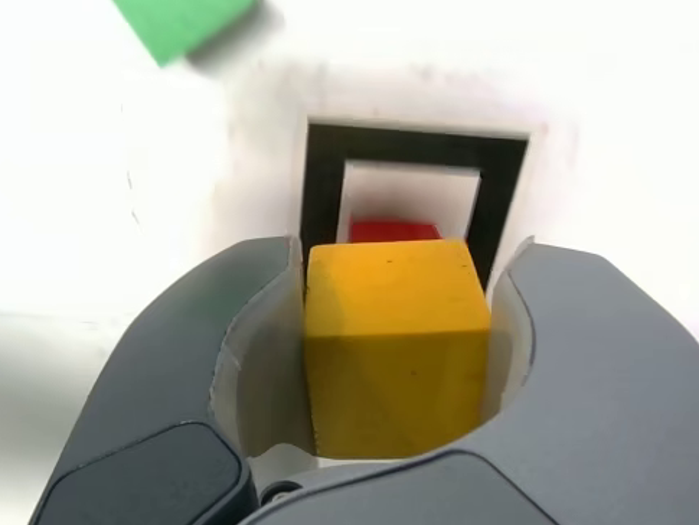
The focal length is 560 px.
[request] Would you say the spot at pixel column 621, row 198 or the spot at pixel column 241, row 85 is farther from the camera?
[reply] the spot at pixel column 621, row 198
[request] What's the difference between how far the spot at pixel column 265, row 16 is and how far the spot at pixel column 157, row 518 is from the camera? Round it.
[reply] ~16cm
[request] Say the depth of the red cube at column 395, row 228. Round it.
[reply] ~27cm
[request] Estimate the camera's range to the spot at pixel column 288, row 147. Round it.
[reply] ~25cm
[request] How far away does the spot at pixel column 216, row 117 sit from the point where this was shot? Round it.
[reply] ~24cm
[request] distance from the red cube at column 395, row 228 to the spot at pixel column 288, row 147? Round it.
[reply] ~6cm
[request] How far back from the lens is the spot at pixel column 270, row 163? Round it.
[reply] ~25cm
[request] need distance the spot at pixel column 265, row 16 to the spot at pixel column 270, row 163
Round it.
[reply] ~6cm
